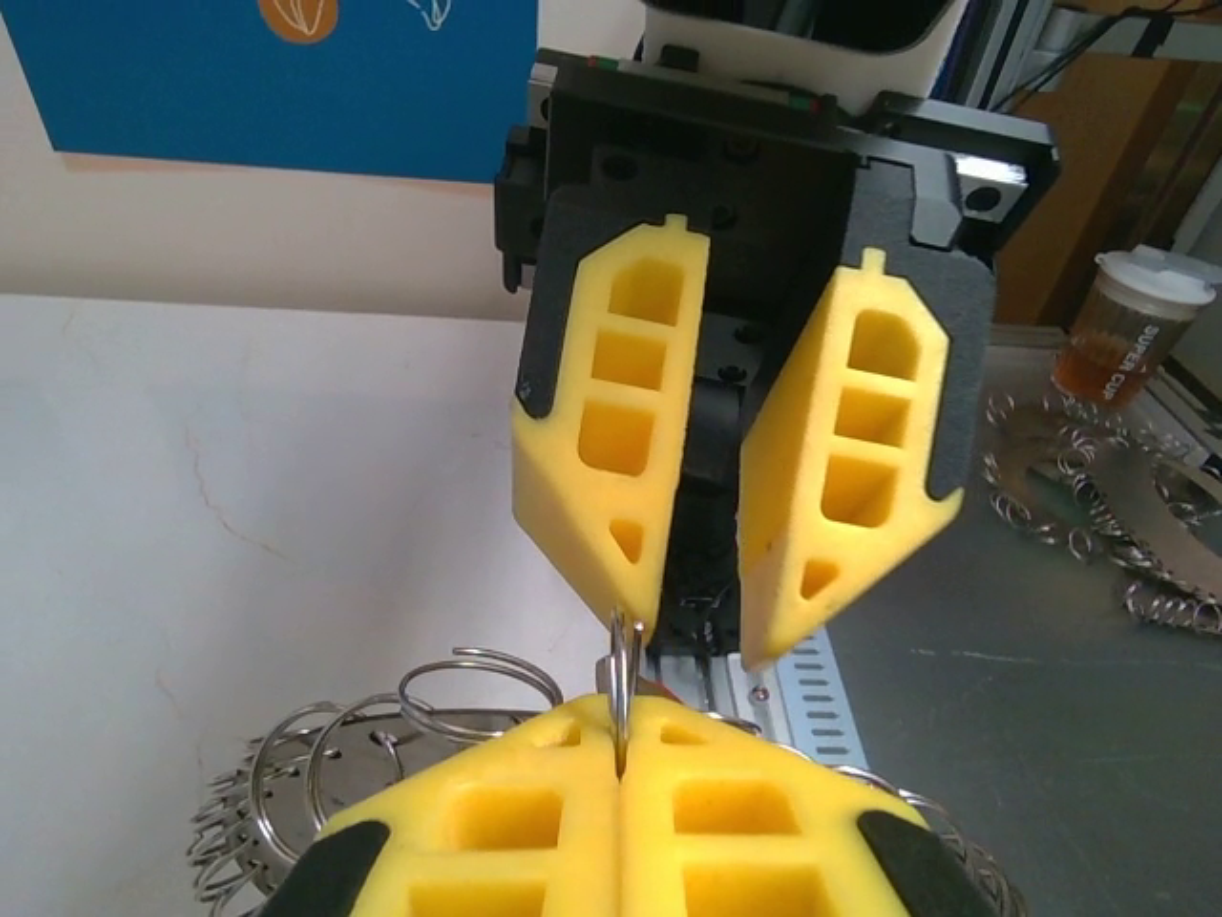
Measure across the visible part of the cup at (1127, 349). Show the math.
Real span ≈ 14.0 cm
Edge pixels: (1106, 405), (1165, 253)
Span in pixels = √((1165 − 1106)² + (405 − 253)²) = 163 px
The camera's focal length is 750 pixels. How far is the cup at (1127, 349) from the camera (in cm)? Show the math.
Depth = focal length × real span ÷ span in pixels = 750 × 14.0 ÷ 163 = 64.4 cm
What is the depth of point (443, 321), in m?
0.727
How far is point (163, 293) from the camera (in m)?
0.734
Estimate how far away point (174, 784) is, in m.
0.373
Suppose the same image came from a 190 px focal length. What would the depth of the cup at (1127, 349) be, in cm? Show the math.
Depth = focal length × real span ÷ span in pixels = 190 × 14.0 ÷ 163 = 16.3 cm
